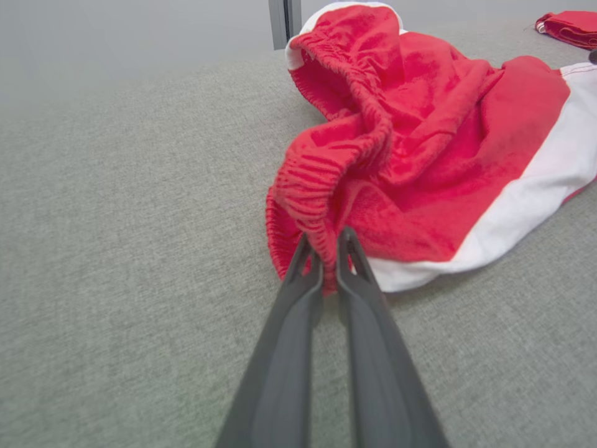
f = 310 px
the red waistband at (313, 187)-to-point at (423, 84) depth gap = 7.5 cm
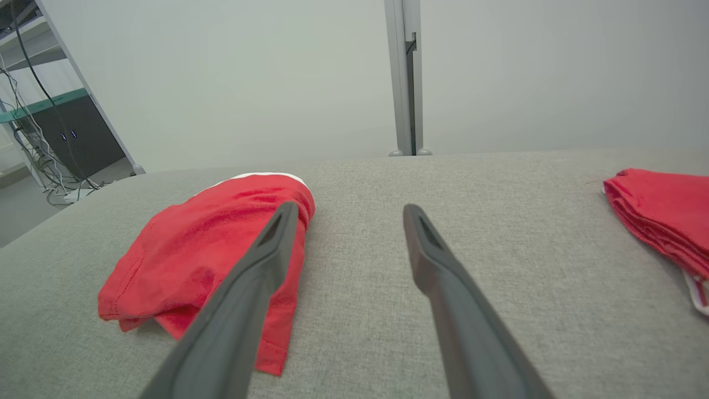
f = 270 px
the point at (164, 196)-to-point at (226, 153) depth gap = 42.9 cm
